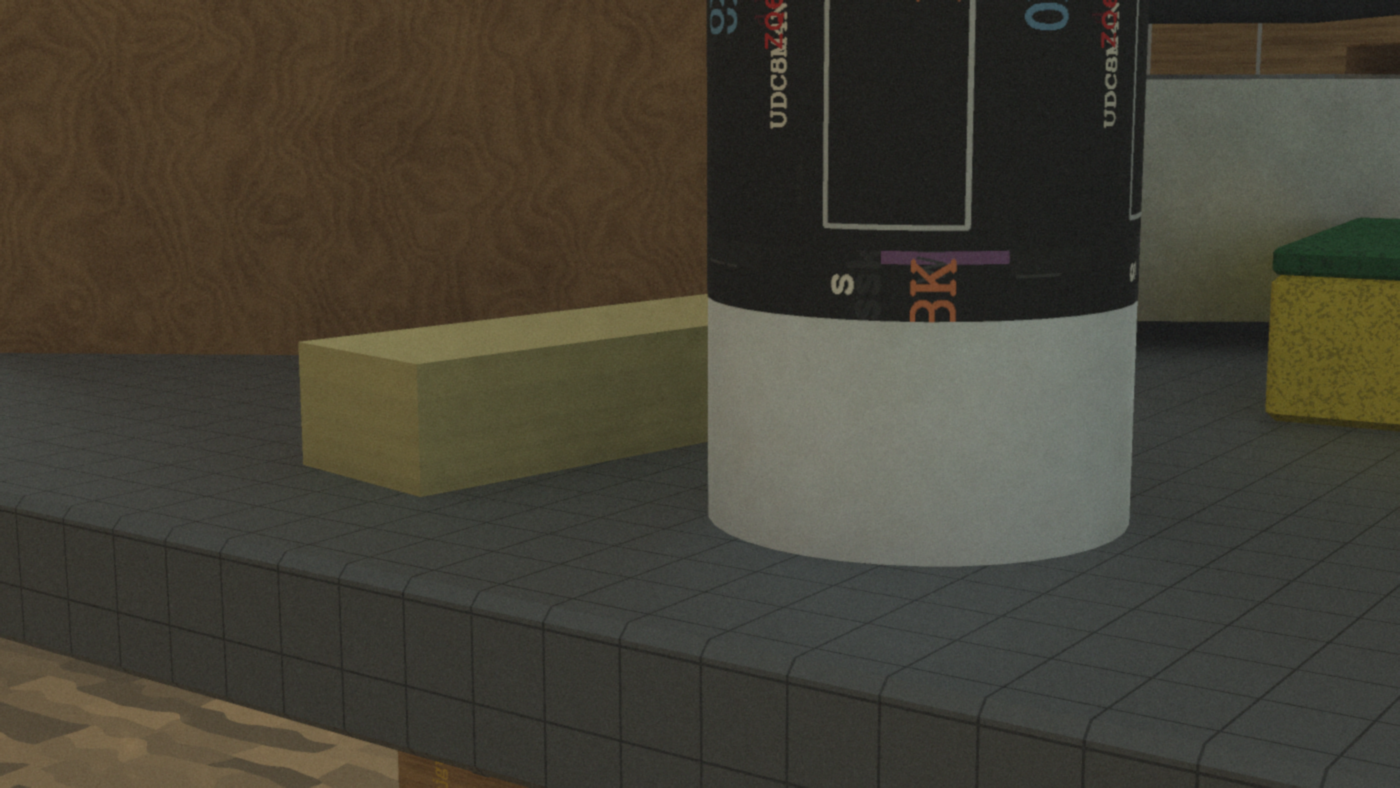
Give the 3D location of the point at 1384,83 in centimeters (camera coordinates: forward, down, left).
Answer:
(51.4, -8.6, -18.9)

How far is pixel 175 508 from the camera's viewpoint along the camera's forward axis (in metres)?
0.344

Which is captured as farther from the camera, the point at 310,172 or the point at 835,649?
the point at 310,172

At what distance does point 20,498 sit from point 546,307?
0.638 feet

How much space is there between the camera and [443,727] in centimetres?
29.5

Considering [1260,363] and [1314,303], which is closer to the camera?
[1314,303]

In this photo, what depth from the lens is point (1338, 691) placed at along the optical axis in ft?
0.792

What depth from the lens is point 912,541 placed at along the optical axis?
30.2cm

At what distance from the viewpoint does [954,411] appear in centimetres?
29.8

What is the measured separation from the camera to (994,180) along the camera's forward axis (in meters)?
0.292

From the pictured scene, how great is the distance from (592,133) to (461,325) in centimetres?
12.9

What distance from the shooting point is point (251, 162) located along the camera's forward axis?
20.54 inches

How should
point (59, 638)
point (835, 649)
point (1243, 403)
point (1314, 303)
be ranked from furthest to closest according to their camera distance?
point (1243, 403)
point (1314, 303)
point (59, 638)
point (835, 649)

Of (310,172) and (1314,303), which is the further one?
(310,172)

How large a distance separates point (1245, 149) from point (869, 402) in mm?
262

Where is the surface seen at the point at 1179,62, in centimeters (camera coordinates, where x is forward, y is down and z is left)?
(114.7, -20.4, -29.5)

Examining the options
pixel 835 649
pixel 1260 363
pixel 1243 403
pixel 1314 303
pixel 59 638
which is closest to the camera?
pixel 835 649

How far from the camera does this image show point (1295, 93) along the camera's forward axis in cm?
51.6

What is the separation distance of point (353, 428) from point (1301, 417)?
21.2 cm

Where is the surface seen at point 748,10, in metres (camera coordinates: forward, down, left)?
(0.303, -0.062, -0.008)

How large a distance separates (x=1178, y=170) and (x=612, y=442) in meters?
0.217

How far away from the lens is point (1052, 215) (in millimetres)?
297

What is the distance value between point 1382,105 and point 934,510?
0.918 ft
